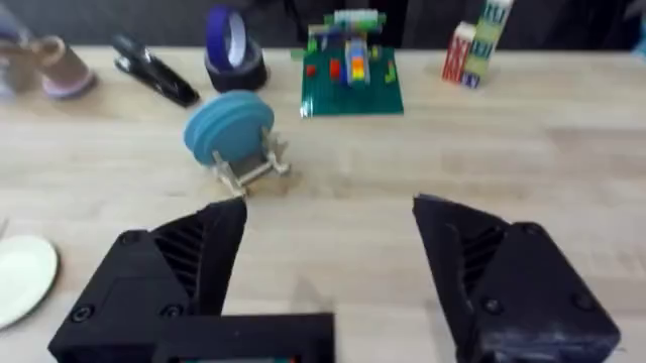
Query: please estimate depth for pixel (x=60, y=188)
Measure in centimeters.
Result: 51.2 centimeters
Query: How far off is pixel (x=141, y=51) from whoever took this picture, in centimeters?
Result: 59.2 centimeters
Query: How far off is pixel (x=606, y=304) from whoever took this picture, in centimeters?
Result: 40.7 centimeters
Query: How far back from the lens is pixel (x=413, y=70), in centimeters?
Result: 63.6 centimeters
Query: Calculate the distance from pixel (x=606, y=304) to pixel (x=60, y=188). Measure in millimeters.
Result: 698 millimeters
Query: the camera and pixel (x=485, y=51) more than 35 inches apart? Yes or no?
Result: no
